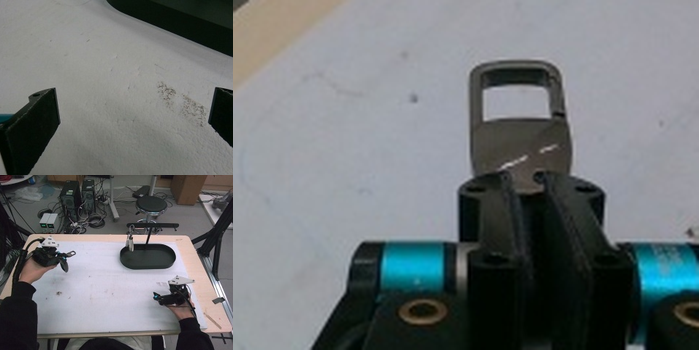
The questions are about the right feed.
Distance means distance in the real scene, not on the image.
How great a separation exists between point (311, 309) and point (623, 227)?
0.474ft

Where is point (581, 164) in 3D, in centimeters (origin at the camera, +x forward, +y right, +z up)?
(27.0, 5.5, 0.5)

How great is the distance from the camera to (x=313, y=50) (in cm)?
34.1

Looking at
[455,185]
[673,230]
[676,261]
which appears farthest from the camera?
[455,185]

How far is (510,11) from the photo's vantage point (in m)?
0.330

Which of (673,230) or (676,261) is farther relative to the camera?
(673,230)

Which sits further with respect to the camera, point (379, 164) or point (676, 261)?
point (379, 164)

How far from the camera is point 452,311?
7.0 centimetres

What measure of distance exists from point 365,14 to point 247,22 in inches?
3.85

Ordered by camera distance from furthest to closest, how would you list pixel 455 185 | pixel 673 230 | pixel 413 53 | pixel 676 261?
pixel 413 53 > pixel 455 185 > pixel 673 230 > pixel 676 261

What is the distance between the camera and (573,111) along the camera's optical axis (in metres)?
0.287

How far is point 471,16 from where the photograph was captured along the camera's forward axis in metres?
0.333

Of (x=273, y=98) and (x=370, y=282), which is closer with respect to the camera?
(x=370, y=282)

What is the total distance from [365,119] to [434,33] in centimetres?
6.8

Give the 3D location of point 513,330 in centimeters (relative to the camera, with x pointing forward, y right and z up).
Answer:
(8.0, 0.7, -2.2)

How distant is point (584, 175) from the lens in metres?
0.267

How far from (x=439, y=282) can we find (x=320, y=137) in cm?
23.7

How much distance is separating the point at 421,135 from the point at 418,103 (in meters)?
0.021

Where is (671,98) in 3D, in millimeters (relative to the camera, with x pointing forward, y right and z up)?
(281, 101, 37)

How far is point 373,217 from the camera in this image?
10.85 inches

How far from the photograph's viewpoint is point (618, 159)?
268 mm

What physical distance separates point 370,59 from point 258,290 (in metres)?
0.143

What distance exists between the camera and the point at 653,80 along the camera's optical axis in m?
0.288
